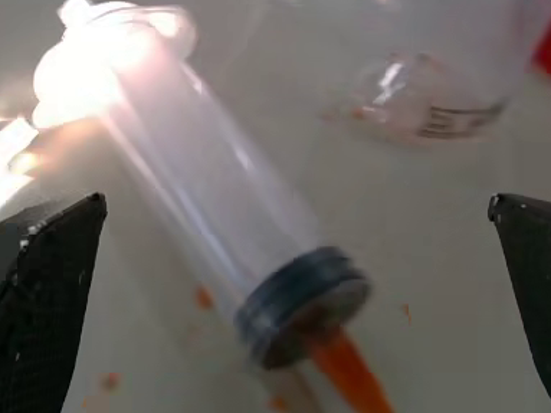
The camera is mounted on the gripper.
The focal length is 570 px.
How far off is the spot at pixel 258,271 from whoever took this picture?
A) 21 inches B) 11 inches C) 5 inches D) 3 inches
C
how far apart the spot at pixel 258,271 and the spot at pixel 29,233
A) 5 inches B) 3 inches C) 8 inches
B
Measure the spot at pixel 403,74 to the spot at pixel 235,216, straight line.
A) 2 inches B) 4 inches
B
